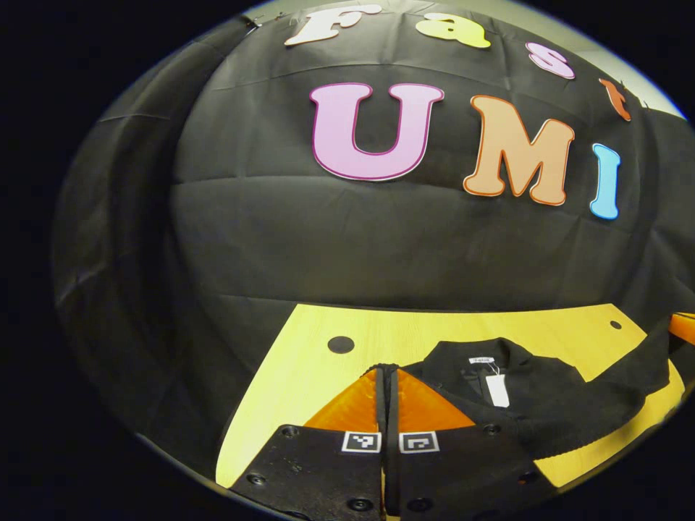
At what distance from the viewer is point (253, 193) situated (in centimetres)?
50.6

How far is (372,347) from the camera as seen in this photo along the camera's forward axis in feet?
1.318

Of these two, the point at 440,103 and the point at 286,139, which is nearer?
the point at 440,103

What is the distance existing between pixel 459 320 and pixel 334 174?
0.475 meters

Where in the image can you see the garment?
(542, 394)

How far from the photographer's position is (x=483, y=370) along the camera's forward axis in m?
0.286

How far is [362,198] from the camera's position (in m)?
0.484

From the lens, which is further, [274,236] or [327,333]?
[274,236]

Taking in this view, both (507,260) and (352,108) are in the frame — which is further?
(507,260)

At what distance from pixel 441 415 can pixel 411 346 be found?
35.2cm

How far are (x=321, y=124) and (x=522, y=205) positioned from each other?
0.532 meters

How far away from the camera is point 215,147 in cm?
47.8

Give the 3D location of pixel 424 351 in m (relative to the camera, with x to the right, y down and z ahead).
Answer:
(0.139, 0.197, 0.384)

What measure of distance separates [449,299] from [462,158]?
0.402 meters

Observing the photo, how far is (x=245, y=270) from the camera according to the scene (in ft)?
1.856

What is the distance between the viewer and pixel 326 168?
473mm

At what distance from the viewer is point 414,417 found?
7.7 cm

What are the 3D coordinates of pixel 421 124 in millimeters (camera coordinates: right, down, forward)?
(144, -338, 397)
